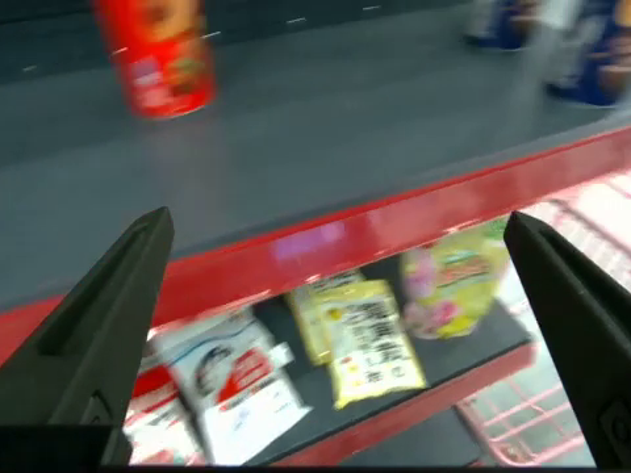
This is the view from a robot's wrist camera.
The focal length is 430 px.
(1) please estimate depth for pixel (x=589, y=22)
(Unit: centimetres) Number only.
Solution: 33.8
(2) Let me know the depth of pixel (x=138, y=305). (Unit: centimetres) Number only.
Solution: 10.0
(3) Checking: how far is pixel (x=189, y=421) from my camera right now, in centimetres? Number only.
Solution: 56.2
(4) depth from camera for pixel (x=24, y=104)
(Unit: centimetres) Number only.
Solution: 38.7
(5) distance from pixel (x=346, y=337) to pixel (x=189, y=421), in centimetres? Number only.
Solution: 24.6
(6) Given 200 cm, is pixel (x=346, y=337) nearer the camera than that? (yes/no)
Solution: Yes.
